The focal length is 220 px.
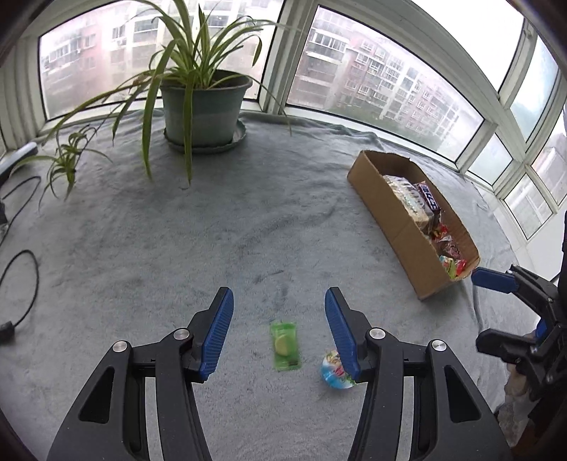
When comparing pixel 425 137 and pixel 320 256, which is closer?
pixel 320 256

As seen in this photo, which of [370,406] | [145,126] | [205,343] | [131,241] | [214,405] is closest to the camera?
[370,406]

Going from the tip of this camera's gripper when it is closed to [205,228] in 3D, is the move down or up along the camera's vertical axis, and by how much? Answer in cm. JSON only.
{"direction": "up", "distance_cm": 4.4}

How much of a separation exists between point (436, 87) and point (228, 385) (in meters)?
0.855

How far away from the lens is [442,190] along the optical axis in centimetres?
50.6

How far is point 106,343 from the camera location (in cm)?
13.7

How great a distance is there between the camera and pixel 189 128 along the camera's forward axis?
209 millimetres

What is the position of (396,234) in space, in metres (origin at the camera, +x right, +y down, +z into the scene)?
(0.170, -0.002, 0.284)

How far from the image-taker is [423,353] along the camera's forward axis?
64 millimetres

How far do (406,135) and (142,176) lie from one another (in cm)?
76.6

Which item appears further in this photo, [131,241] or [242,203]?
[242,203]

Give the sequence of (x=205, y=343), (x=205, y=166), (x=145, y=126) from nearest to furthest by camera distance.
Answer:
(x=205, y=343)
(x=145, y=126)
(x=205, y=166)

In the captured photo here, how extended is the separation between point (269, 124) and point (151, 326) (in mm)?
434

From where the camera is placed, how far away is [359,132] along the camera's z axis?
0.526 meters

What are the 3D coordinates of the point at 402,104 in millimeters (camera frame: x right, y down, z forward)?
(375, -402, 498)

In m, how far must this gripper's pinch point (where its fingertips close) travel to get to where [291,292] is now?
0.095

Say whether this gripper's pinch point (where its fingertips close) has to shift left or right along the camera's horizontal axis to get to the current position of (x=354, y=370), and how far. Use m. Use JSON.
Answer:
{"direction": "right", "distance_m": 0.027}

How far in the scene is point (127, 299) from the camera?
0.169m

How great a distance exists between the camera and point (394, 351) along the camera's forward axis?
2.49 inches

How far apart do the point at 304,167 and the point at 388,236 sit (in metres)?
0.180

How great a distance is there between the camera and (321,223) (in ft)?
0.954

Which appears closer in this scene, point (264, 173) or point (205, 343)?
point (205, 343)

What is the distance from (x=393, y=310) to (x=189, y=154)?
1.024 ft

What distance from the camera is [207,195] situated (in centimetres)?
27.1

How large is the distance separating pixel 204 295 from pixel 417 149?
788 mm

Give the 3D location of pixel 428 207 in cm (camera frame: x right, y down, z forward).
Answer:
(25.4, -4.7, 30.7)

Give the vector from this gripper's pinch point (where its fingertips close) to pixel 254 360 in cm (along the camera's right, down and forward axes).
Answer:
(-2.2, 7.7, 4.1)
